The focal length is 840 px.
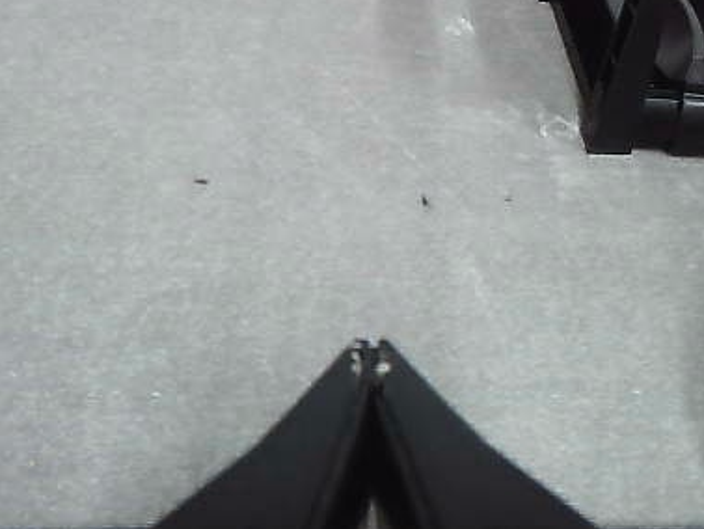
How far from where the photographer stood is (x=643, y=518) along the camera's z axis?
20.8 cm

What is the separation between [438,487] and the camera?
0.087 meters

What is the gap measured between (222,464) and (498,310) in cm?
9.0

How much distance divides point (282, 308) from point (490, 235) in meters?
0.072

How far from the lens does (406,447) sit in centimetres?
9.6

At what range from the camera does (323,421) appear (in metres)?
0.103

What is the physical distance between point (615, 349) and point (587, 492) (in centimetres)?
4.7

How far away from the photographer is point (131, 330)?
233 millimetres

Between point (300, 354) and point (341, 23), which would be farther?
point (341, 23)

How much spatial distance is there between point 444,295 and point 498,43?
0.463ft

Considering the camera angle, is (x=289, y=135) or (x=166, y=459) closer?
(x=166, y=459)

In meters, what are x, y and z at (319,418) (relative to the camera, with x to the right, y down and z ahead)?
(-0.004, 0.018, 0.103)

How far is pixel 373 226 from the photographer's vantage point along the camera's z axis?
0.875ft

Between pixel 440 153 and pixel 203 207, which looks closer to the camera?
pixel 203 207

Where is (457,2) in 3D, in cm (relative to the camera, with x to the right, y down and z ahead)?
(4.6, -11.5, 36.3)

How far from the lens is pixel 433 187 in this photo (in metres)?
0.281

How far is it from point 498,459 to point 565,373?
0.147 m

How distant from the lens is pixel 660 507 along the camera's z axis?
0.689 feet

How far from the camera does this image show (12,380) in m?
0.220

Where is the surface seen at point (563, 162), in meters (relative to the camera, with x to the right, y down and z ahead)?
(0.075, -0.036, 0.295)

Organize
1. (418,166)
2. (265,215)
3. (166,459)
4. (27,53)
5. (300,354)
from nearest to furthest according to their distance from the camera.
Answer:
1. (166,459)
2. (300,354)
3. (265,215)
4. (418,166)
5. (27,53)

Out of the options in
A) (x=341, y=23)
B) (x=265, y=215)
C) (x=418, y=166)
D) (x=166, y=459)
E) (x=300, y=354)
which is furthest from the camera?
(x=341, y=23)

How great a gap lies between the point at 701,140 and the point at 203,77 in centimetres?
18.3
